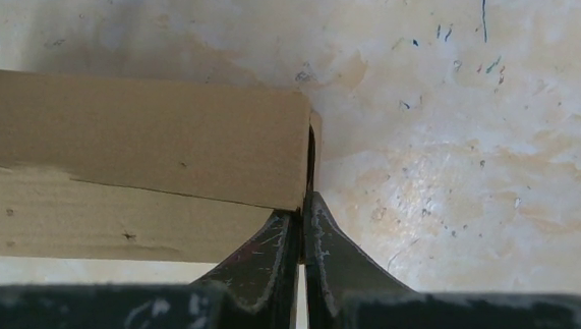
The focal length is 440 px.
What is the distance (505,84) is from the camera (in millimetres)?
231

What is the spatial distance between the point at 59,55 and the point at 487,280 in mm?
274

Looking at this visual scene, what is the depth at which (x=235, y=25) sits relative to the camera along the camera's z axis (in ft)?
0.78

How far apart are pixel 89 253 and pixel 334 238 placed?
10.3 centimetres

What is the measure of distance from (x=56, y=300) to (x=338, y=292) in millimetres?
46

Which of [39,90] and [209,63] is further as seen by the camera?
[209,63]

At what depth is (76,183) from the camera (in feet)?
0.48

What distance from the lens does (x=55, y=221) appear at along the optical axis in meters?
0.16

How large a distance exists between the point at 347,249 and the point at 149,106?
0.289 feet

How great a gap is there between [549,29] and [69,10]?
0.26m

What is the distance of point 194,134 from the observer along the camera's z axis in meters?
0.14

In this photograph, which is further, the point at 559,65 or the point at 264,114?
the point at 559,65

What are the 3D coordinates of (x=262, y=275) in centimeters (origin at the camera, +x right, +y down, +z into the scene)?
(-0.5, 2.0, 8.2)

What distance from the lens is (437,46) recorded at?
0.758 feet

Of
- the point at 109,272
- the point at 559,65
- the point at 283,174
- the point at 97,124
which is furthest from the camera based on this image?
the point at 109,272

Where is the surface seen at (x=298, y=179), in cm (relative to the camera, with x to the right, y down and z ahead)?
(0.3, 0.4, 12.7)

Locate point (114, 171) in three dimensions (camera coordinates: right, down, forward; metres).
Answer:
(-0.055, 0.002, 0.140)

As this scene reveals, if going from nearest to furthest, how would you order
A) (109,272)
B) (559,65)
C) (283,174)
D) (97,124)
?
(283,174) → (97,124) → (559,65) → (109,272)

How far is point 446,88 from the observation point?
234mm

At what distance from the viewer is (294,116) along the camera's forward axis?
0.14 meters

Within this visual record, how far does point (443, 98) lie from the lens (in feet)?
0.77

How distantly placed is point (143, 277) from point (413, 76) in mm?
193

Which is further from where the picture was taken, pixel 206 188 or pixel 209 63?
pixel 209 63
